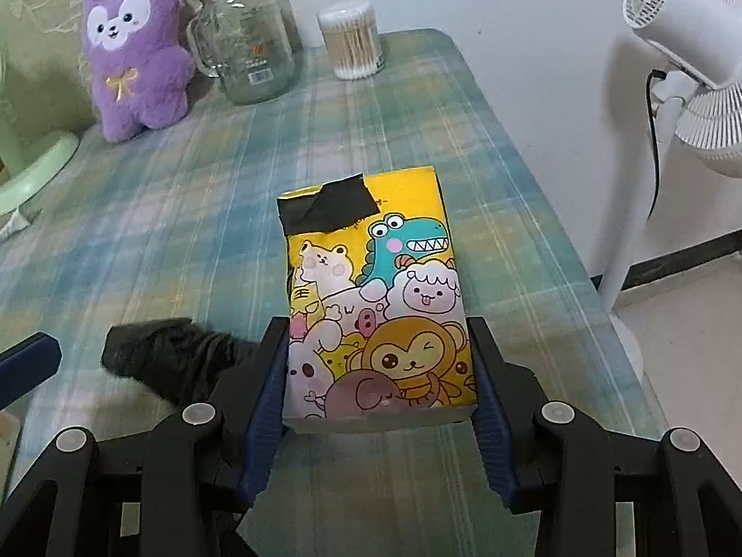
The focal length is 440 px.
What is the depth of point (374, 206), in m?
0.128
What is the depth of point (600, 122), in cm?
63.3
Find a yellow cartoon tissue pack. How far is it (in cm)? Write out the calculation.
Position in the image: (378, 331)
Endpoints: (290, 311), (460, 292)
Size in the image = √((460 - 290)² + (311 - 292)²) = 171 px
Actual size ≈ 4.5 cm
Distance from the camera = focal length × actual size / size in the image = 440 × 4.5 / 171 = 11.6 cm
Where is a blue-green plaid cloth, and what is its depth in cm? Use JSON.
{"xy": [398, 543], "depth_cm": 13.3}
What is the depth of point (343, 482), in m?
0.156
